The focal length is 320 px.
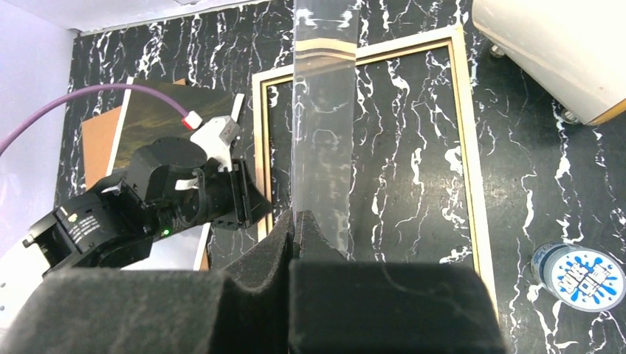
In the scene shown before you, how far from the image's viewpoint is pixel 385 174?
47.8 cm

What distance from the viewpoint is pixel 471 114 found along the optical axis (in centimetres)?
43.9

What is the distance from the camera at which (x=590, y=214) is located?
0.385m

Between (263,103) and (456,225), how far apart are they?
36.5cm

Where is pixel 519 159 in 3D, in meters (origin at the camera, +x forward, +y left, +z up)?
(0.418, -0.271, 0.027)

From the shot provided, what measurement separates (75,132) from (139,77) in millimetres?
222

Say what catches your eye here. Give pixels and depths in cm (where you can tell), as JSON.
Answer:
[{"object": "white box", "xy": [561, 51], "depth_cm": 26.8}, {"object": "clear sheet", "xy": [322, 147]}]

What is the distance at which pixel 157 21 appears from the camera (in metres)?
0.678

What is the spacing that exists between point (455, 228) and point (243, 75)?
439 millimetres

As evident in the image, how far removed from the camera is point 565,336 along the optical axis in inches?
15.09

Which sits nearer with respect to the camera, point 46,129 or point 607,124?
point 607,124

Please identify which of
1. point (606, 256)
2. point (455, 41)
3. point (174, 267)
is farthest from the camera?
point (174, 267)

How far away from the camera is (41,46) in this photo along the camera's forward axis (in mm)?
746

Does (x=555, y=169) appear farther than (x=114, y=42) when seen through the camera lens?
No

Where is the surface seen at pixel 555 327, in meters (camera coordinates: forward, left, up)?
(0.388, -0.297, -0.180)

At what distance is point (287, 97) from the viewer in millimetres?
549

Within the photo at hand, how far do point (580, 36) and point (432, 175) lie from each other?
0.774 feet

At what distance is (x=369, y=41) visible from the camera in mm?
506
